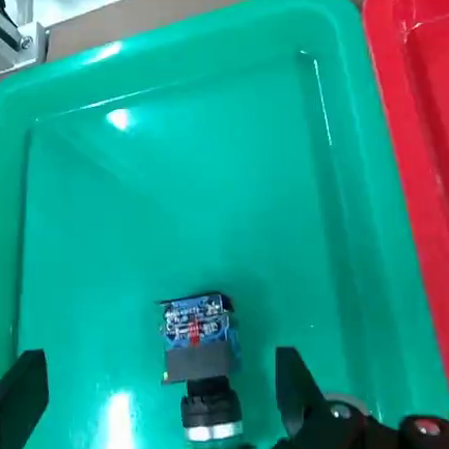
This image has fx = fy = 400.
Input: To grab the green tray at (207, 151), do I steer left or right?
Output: Right
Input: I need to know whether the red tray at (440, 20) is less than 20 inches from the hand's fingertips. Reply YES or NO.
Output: YES
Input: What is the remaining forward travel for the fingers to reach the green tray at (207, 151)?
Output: 106 millimeters
